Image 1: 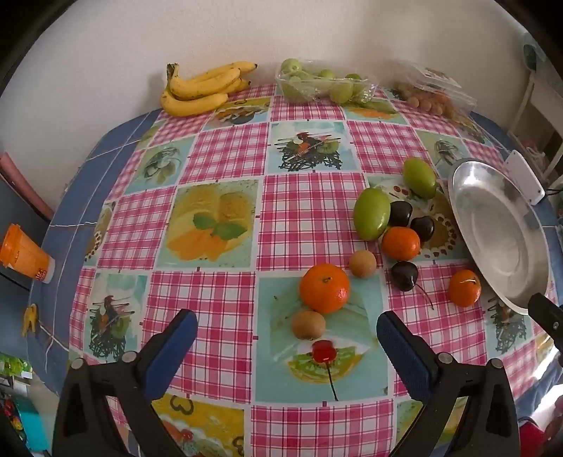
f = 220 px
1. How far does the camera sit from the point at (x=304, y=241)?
Somewhere near 21.4 centimeters.
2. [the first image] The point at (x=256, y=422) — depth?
The point at (x=256, y=422) sits about 13.9 centimeters away.
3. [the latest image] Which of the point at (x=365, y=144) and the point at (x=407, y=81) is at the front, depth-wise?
Going with the point at (x=365, y=144).
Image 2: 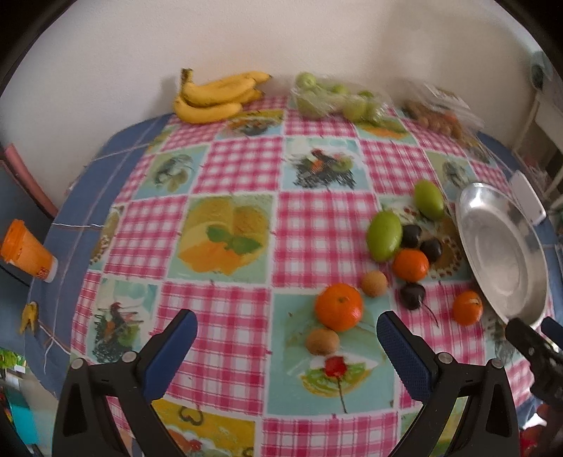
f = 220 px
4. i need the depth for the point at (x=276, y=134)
Somewhere near 32.7 centimeters.
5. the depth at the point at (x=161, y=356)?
The depth is 6.6 centimeters.
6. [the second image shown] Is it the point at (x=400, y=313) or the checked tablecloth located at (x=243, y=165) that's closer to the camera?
The point at (x=400, y=313) is closest.
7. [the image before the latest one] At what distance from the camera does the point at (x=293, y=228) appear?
22.1 centimeters.
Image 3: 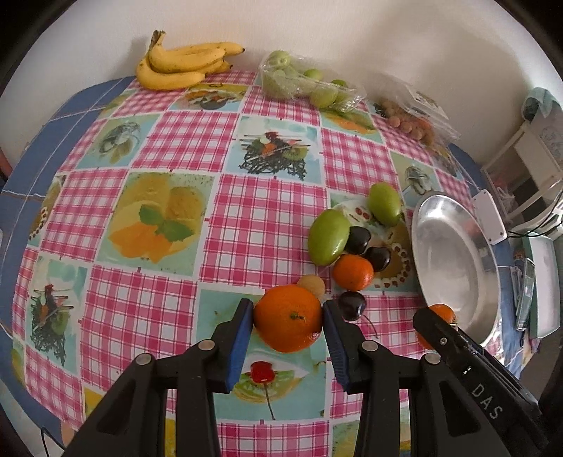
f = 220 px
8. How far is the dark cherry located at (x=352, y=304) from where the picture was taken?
Around 18.0 centimeters.
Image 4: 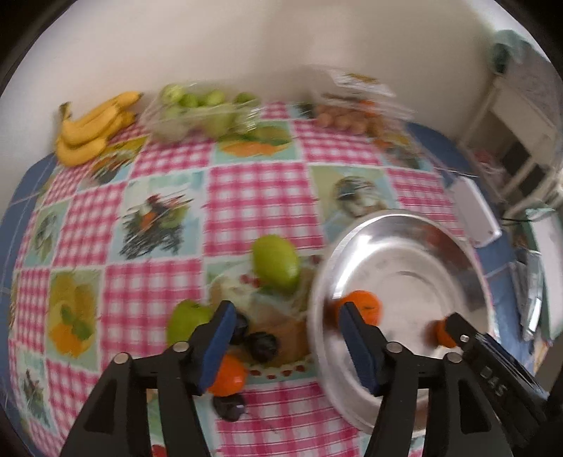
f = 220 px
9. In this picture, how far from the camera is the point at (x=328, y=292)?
That's 17.9 centimeters.
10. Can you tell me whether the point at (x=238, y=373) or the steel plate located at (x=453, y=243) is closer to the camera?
Closer: the point at (x=238, y=373)
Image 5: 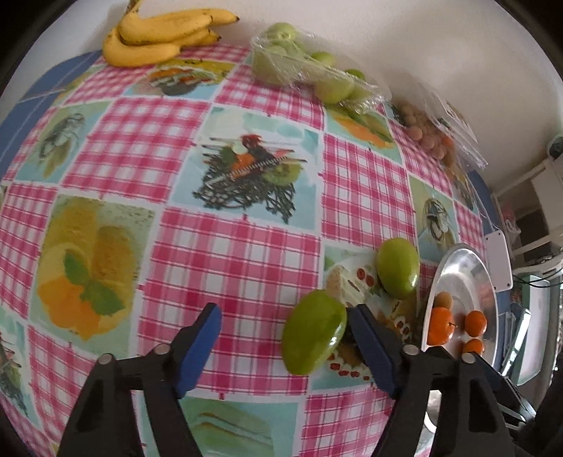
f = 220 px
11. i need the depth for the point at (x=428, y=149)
Somewhere near 29.1 centimeters.
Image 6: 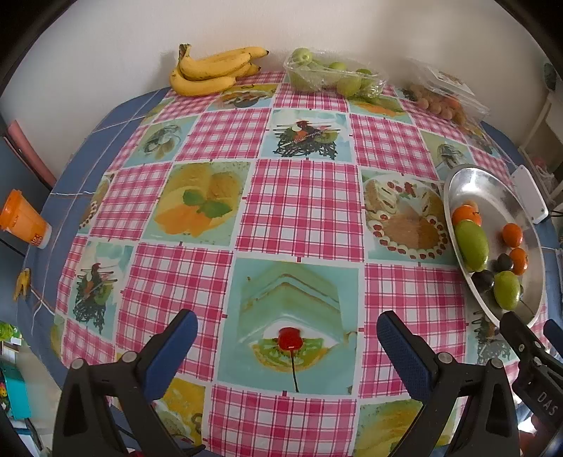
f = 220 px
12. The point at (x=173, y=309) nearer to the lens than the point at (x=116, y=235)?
yes
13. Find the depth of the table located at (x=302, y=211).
21.8 centimeters or so.
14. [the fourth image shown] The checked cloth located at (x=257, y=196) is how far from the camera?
Maybe 23.9 centimeters.
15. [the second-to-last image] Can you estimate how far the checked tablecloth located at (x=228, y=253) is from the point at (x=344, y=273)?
Roughly 9.2 centimeters in a straight line.
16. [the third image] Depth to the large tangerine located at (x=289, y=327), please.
Close to 10.3 centimeters.
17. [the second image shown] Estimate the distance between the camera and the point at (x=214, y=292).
About 20.7 centimeters.
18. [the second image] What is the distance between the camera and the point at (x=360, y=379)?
Roughly 15.7 centimeters from the viewpoint.
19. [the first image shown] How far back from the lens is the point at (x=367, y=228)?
18.7 centimeters from the camera.
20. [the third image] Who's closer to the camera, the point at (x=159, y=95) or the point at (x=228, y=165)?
That would be the point at (x=228, y=165).
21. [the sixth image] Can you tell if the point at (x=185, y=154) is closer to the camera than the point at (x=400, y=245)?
no
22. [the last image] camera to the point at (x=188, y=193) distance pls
Looks like 23.6 centimeters.
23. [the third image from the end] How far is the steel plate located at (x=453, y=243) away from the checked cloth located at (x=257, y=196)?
They're about 24.5 centimeters apart.
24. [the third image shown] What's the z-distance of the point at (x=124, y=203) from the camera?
It's about 19.0 centimeters away.
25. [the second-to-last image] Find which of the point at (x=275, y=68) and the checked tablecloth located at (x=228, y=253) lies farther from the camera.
The point at (x=275, y=68) is deeper.
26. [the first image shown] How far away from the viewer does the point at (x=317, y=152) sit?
It's about 27.1 centimeters away.
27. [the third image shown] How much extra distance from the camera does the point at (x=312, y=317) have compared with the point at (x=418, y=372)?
Estimated 4.7 centimeters.
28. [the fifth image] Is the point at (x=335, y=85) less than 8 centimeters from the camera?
no
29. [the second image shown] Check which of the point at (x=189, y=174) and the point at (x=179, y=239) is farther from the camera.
The point at (x=189, y=174) sits farther back.
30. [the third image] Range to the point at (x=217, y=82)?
Looks like 31.6 centimeters.
